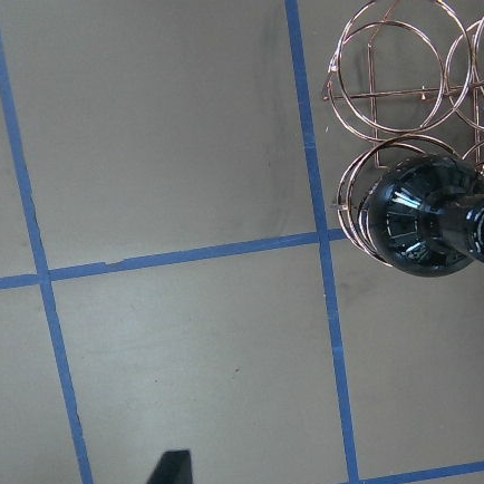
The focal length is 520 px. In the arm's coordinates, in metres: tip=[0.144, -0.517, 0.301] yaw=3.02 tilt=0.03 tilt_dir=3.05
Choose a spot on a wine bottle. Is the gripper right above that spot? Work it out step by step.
Wine bottle: pixel (435, 218)
Where the gripper would land: (313, 302)
Gap right in the image ≈ 0.055 m
Gap up in the image ≈ 0.073 m
Image right, in the arm's axes = (cos(yaw), sin(yaw)) = (cos(3.02), sin(3.02)) = (-0.993, 0.121)
Image up, in the arm's axes = (-sin(yaw), cos(yaw)) = (-0.121, -0.993)
Move = gap right × image right + gap up × image up = 0.055 × (-0.993, 0.121) + 0.073 × (-0.121, -0.993) = (-0.063, -0.066) m
Goal = tip + move = (0.144, -0.517) + (-0.063, -0.066) = (0.081, -0.583) m
Length of the move = √((-0.063)² + (-0.066)²) = 0.091 m
Lined up (within 0.02 m)? 0.091 ≥ 0.02, so no
